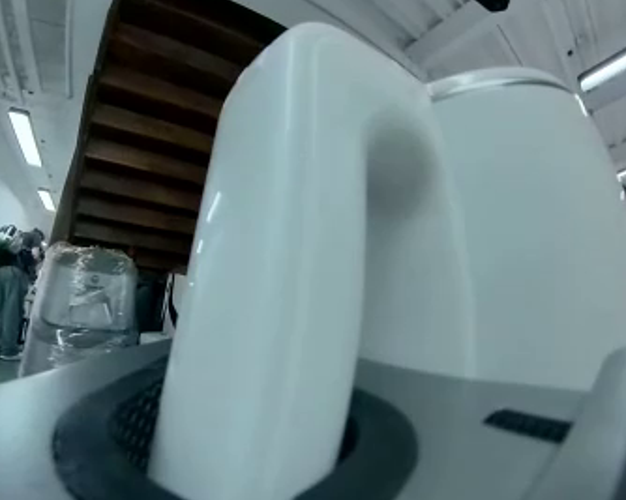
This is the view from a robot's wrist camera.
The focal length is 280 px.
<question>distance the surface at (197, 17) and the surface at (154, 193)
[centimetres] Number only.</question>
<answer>138.5</answer>
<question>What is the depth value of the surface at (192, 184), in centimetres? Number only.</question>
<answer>214.5</answer>
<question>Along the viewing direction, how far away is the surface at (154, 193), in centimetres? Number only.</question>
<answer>198.6</answer>
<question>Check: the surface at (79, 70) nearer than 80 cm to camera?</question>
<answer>No</answer>
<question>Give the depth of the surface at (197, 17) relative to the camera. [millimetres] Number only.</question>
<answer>1179</answer>
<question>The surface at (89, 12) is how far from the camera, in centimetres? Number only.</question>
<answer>89.7</answer>
